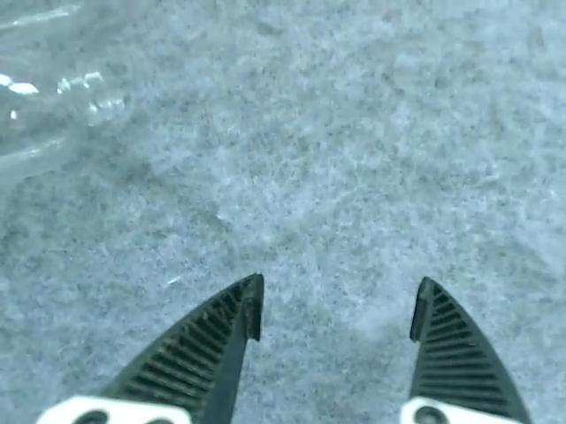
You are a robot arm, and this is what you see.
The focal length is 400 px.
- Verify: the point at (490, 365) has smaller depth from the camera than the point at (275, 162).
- Yes.
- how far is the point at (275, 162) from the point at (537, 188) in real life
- 0.095 m.
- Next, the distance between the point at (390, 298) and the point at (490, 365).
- 0.051 m.
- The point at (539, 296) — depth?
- 0.135 m.
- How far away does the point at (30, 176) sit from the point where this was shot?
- 0.153 m.
